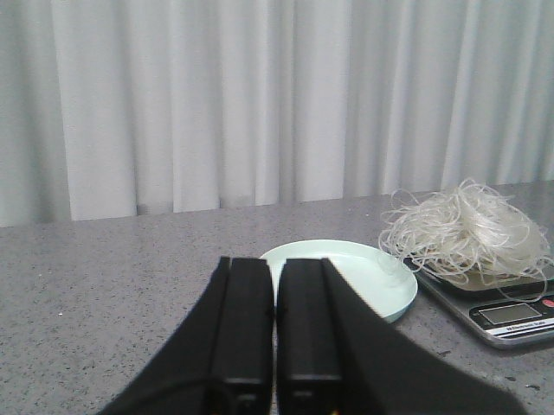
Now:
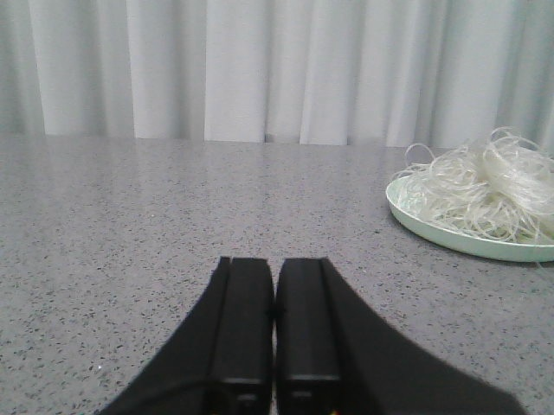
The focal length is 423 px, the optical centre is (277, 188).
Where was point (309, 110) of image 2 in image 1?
[179, 180]
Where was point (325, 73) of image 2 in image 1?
[190, 146]
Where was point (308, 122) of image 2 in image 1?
[179, 191]
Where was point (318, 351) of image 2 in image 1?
on the gripper
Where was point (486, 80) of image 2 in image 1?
[332, 142]
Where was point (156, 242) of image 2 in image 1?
[22, 379]
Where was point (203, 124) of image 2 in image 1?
[69, 203]
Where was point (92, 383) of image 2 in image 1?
out of view
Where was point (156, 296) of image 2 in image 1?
out of view
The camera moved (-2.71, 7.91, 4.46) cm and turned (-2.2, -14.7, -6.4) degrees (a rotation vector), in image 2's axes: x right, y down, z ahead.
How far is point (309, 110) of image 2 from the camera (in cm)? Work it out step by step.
Same point in image 1: (179, 180)
Lens distortion: small
Corrected for the turn = (179, 180) rotated by (2.2, 14.7, 6.4) degrees = (291, 159)
Parallax in y = 159 - 110 = 49 px
Pixels from centre = 159 - 188 = -29 px
Depth = (focal length × move down - pixels from centre × move ahead) / parallax = (423 × 7.91 - (-29) × 4.46) / 49 = (3345.93 - (-129.34)) / 49 = 3475.27 / 49 = 70.9 cm
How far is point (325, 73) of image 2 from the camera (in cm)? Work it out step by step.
Same point in image 1: (190, 146)
Lens distortion: small
Corrected for the turn = (190, 146) rotated by (2.2, 14.7, 6.4) degrees = (305, 127)
Parallax in y = 127 - 73 = 54 px
Pixels from centre = 127 - 188 = -61 px
Depth = (focal length × move down - pixels from centre × move ahead) / parallax = (423 × 7.91 - (-61) × 4.46) / 54 = (3345.93 - (-272.06)) / 54 = 3617.99 / 54 = 67.0 cm
